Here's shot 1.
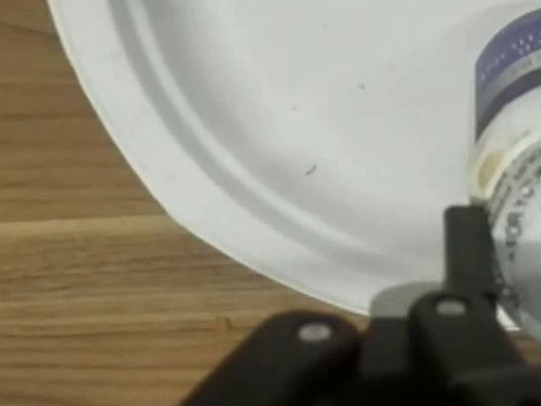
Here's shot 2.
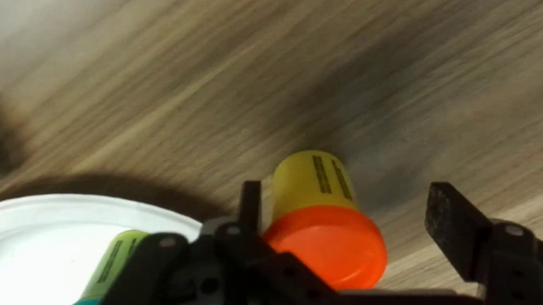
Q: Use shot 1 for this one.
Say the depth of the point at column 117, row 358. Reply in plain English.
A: The point at column 117, row 358 lies at roughly 32.7 centimetres from the camera.
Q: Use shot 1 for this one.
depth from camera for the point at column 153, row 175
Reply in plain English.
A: The point at column 153, row 175 appears at a camera distance of 25.9 centimetres.
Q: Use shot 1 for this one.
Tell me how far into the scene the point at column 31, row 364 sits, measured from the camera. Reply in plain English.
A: The range from the camera to the point at column 31, row 364 is 33.7 centimetres.
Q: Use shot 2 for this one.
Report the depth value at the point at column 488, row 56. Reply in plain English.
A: The point at column 488, row 56 lies at roughly 16.8 centimetres from the camera.
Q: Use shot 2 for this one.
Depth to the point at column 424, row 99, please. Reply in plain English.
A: The camera is separated from the point at column 424, row 99 by 17.9 centimetres.
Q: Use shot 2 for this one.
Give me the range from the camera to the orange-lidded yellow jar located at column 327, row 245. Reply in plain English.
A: The camera depth at the orange-lidded yellow jar located at column 327, row 245 is 15.5 centimetres.
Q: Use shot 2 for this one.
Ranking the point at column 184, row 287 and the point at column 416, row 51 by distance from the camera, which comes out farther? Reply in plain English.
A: Comparing how far the point at column 184, row 287 and the point at column 416, row 51 are from the camera, the farther is the point at column 416, row 51.
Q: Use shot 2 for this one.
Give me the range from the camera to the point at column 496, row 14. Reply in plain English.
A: By my estimate, the point at column 496, row 14 is 15.8 centimetres from the camera.
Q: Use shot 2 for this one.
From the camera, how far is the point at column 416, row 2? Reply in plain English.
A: The photo places the point at column 416, row 2 at a depth of 15.5 centimetres.
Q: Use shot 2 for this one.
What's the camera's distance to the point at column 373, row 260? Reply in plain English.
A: Along the camera's viewing axis, the point at column 373, row 260 is 15.8 centimetres out.
